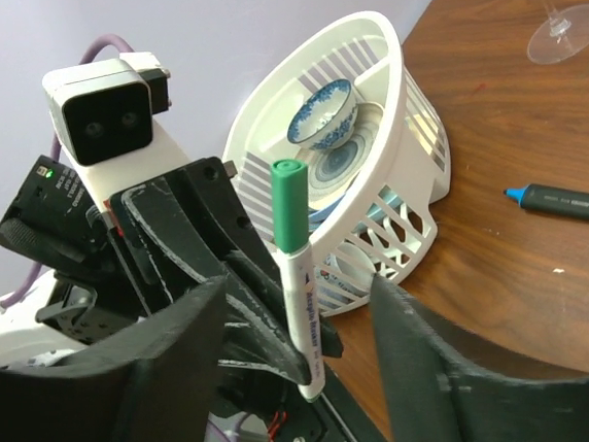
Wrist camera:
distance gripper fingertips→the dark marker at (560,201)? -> roughly 32.7 cm
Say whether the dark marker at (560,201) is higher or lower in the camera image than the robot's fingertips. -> higher
